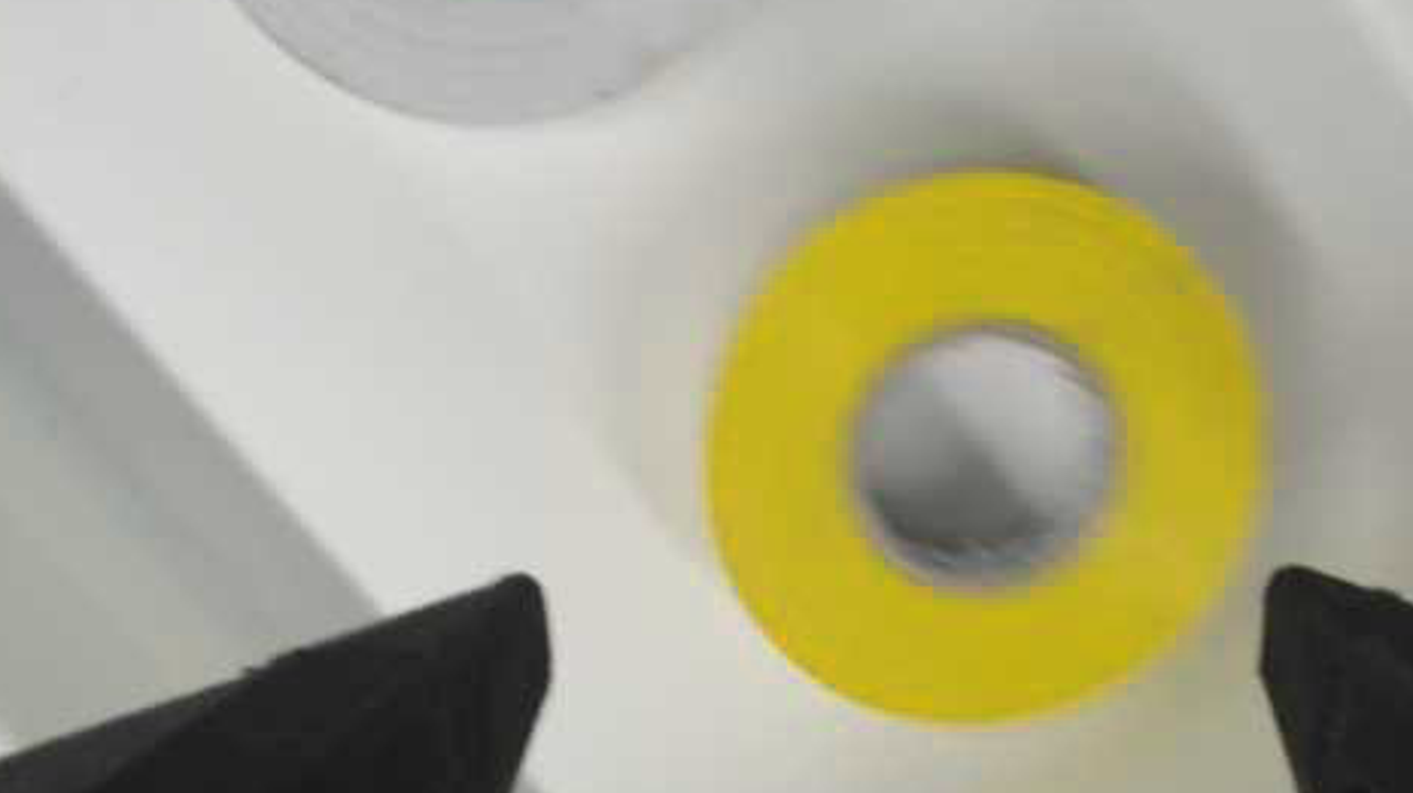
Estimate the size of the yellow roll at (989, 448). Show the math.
Physical span ≈ 7.3 cm
Opposite edges: (709, 448), (1265, 448)
Span in the image = 1265 − 709 = 556 px
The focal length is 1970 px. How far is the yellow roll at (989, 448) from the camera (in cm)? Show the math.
Depth = focal length × physical span / span in the image = 1970 × 7.3 / 556 = 25.9 cm
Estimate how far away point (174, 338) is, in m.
0.268
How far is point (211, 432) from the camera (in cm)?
27.1
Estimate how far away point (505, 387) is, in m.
0.272
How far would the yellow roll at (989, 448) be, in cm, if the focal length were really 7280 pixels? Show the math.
Depth = focal length × physical span / span in the image = 7280 × 7.3 / 556 = 95.6 cm
